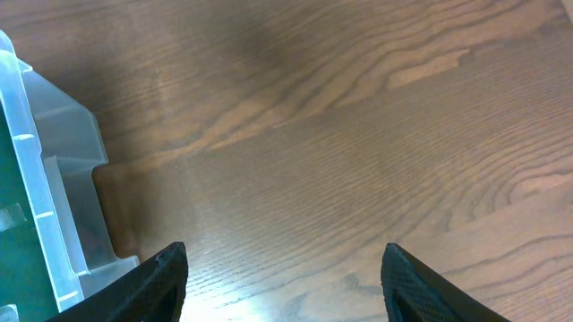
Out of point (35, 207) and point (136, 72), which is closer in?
Point (35, 207)
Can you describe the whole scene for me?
The camera looks down on a mostly bare brown wooden surface with dark, wavy grain. A clear plastic container with something green showing inside it is at the left edge. Two black gripper fingers reach in from the bottom.
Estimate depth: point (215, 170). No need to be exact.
32 cm
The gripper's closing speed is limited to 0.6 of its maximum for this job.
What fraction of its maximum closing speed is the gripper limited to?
0.6 of its maximum
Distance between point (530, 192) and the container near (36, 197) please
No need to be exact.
49 cm
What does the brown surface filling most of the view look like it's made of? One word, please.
Wood
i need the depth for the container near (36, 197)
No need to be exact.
18 cm
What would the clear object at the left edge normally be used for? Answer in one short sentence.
It looks like a bin or tray for holding and organizing things.
